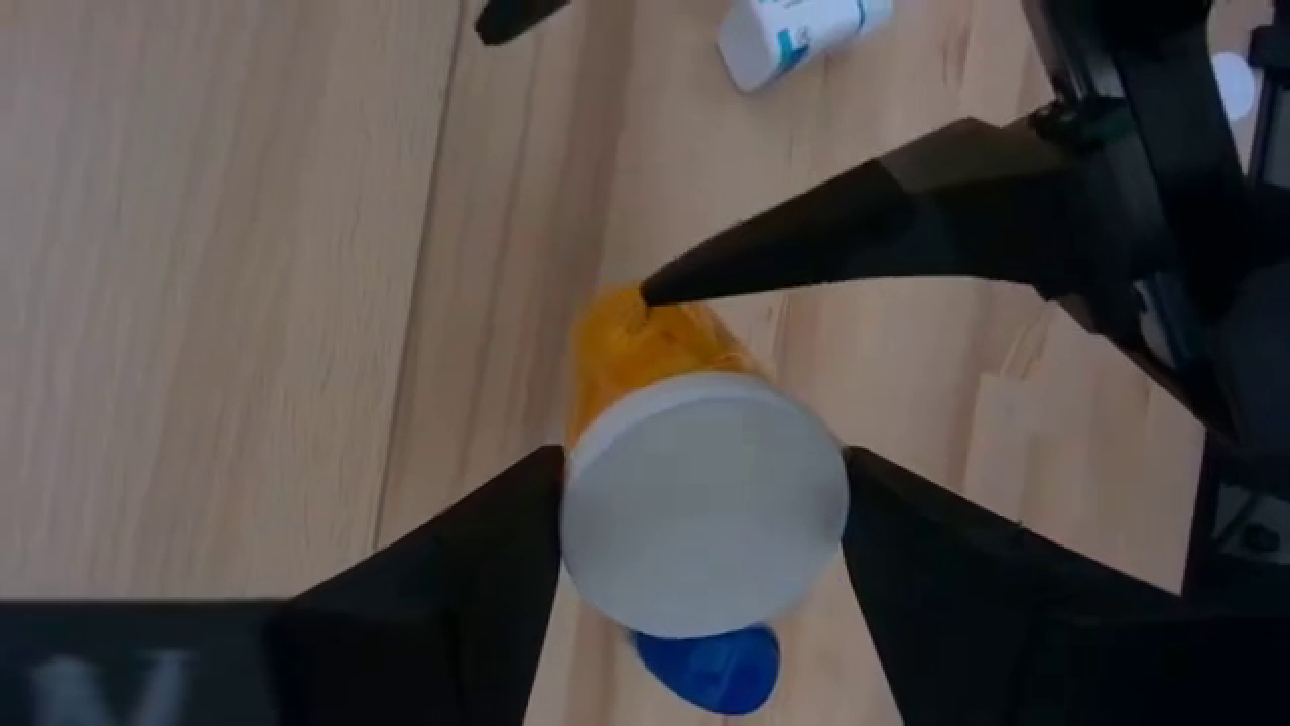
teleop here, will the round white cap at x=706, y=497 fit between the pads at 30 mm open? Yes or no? no
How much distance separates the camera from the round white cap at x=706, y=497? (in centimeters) 9.6 cm
